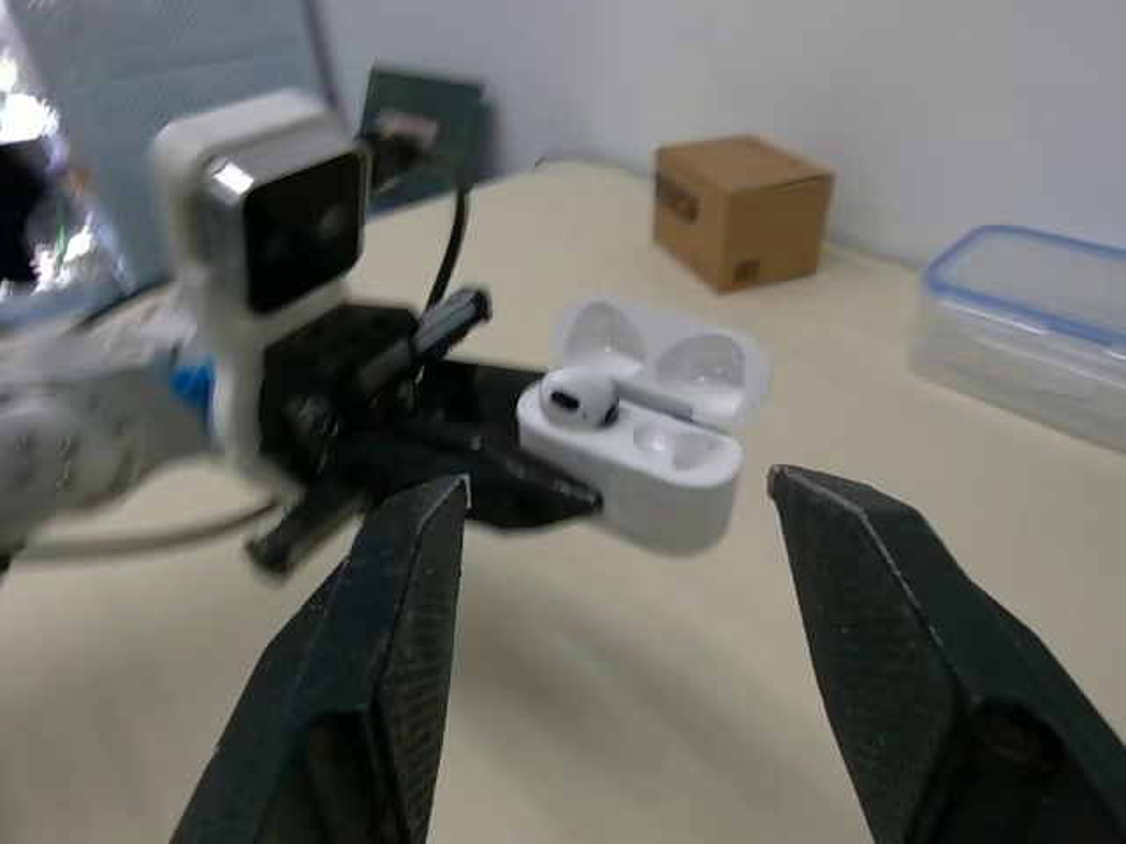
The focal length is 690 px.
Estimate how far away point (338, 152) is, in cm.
18.5
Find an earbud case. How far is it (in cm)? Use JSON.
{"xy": [665, 465], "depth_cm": 16.3}
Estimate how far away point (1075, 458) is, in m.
0.433
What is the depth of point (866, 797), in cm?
7.5
